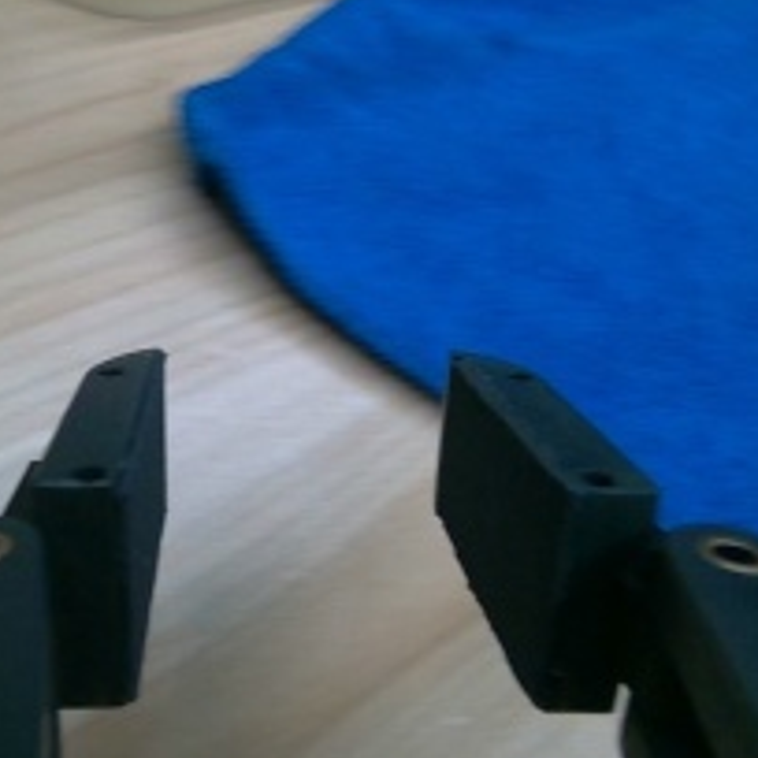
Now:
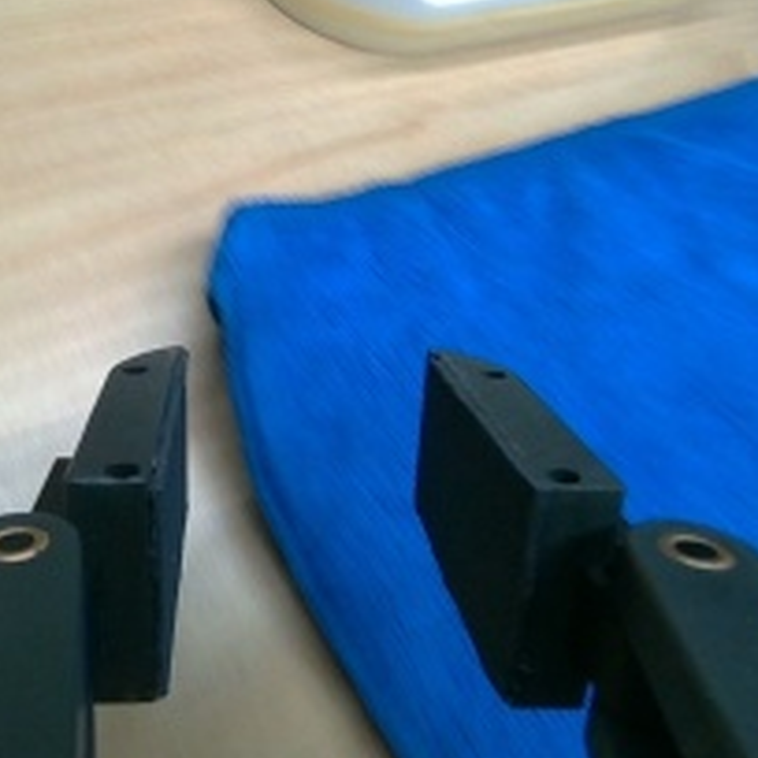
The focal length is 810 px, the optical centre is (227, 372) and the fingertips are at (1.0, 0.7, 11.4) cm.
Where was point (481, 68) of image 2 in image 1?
[236, 25]
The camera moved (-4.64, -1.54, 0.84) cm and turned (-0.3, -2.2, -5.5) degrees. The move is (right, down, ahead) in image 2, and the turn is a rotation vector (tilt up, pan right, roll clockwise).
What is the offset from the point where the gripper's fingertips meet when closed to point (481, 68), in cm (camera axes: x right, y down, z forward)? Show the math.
Same point in image 1: (236, 25)
Lens distortion: small
Without the rotation = (236, 25) rotated by (0.3, 2.2, 5.5) degrees = (301, 23)
Shift in x = 301 − 481 = -180 px
Pixels from centre = 301 − 227 = 74 px
Depth = (focal length × move right − pixels from centre × move ahead) / shift = (810 × (-4.64) − 74 × 0.84) / (-180) = (-3758.4 − 62.16) / (-180) = -3820.56 / (-180) = 21.2 cm
Right of the camera = (x − centre x) × depth / focal length = (481 − 227) × 21.2 / 810 = 6.6 cm
Down from the camera = (y − centre y) × depth / focal length = (68 − 372) × 21.2 / 810 = -8.0 cm
Offset = (right, down, depth) − fingertips = (6.6, -8.0, 21.2) − (1.0, 0.7, 11.4) = (5.6, -8.7, 9.8) cm
Would closing now pinch that exact spot? no
